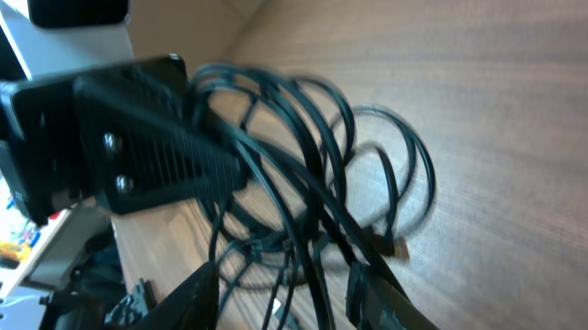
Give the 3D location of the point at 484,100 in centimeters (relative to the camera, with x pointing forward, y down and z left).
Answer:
(32.6, -6.4, -19.0)

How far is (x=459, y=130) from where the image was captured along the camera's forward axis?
0.328 m

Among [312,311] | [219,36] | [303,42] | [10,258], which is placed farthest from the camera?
[10,258]

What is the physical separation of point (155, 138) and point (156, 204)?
0.106 ft

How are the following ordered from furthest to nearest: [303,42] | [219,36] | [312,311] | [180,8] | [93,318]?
[219,36], [180,8], [303,42], [93,318], [312,311]

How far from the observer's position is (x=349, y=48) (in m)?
0.527

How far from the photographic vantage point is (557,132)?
0.883ft

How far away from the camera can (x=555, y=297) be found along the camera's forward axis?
0.222 meters

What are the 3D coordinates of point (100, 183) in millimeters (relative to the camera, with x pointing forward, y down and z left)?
(144, 8, 87)

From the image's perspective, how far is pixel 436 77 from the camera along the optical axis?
38.0cm

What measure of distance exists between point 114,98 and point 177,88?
0.087ft

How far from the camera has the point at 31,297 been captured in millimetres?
360

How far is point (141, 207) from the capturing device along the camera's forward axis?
0.145m

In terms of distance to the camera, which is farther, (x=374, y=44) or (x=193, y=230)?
(x=193, y=230)

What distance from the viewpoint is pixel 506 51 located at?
33.7cm

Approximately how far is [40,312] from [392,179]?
409 millimetres

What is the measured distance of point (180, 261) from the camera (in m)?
0.545

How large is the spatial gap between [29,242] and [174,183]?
2173 millimetres

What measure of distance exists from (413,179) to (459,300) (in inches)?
4.74

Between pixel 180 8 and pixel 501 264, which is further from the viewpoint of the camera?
pixel 180 8

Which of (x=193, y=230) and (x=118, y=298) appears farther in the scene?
(x=118, y=298)

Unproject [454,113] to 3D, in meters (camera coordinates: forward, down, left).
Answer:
(0.342, -0.054, -0.167)

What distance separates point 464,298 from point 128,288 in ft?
1.945
